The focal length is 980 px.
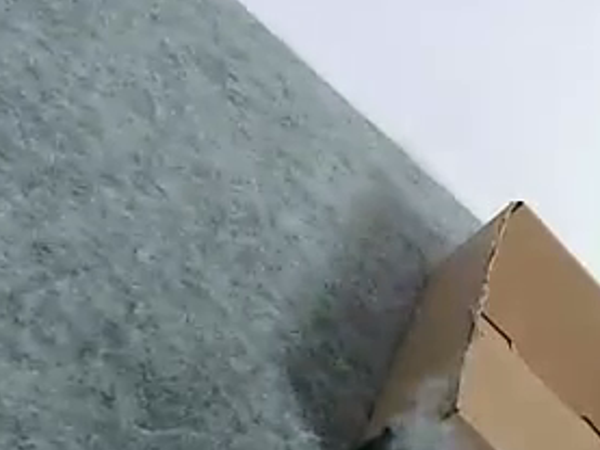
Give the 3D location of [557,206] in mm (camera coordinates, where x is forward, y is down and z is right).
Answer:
(497, -11, 133)

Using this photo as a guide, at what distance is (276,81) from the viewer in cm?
44.1

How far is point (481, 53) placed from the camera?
46.0 cm

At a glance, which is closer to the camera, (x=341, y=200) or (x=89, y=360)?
(x=89, y=360)

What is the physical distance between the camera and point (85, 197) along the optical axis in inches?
12.20

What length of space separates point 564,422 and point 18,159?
0.839 feet

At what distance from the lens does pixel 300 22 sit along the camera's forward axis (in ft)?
1.533

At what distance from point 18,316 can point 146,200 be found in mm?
75

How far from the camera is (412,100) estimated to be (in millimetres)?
478

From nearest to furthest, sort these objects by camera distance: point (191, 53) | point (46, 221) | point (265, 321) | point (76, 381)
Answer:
point (76, 381) → point (46, 221) → point (265, 321) → point (191, 53)

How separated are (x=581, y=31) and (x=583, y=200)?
0.295 ft

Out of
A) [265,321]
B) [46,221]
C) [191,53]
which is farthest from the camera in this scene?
[191,53]

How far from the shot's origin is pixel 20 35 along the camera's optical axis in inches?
13.32

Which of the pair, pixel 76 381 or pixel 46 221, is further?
pixel 46 221

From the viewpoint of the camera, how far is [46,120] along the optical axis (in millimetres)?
320

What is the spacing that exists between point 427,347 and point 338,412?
0.042 metres

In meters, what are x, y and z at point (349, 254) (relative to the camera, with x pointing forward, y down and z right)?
(0.393, 0.012, 0.020)

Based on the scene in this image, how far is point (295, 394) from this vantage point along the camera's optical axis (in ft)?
1.036

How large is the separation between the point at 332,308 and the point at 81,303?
0.352ft

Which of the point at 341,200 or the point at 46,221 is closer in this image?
the point at 46,221

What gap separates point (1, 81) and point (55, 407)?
0.372 feet

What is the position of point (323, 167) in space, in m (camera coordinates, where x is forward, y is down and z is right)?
(0.423, -0.024, 0.010)

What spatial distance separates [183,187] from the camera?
1.136 ft
